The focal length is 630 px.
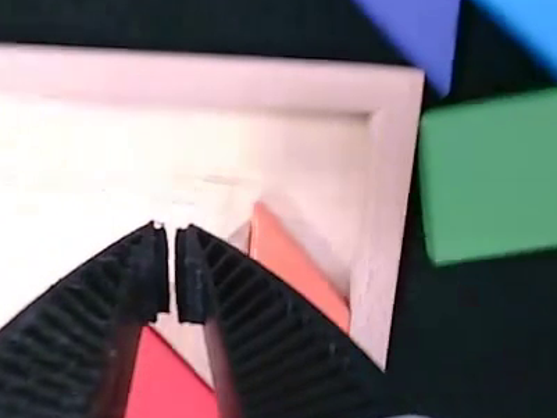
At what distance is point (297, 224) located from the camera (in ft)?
0.526

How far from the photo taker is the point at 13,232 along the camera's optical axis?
0.525 feet

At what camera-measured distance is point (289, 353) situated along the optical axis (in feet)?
0.326

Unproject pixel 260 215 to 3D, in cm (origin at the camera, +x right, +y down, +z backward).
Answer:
(-0.4, 0.2, -15.7)

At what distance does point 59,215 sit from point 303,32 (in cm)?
7.7

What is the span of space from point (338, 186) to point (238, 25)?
4.6cm

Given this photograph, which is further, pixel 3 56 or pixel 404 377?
pixel 404 377

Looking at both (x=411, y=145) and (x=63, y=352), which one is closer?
(x=63, y=352)

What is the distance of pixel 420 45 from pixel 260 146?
4.4 centimetres

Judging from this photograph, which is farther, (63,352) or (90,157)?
(90,157)

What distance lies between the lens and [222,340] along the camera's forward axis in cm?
10.2

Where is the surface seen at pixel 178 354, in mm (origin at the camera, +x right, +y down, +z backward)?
(-26, 38, -165)

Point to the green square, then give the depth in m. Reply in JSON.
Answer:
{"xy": [502, 171], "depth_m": 0.155}

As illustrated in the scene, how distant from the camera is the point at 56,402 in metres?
0.084

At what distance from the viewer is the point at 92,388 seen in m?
0.087

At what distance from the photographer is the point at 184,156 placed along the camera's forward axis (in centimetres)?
15.5

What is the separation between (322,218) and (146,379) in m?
0.062

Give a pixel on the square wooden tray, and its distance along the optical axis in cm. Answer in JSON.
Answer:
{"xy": [160, 72], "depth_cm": 14.4}

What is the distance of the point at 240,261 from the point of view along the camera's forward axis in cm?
12.2
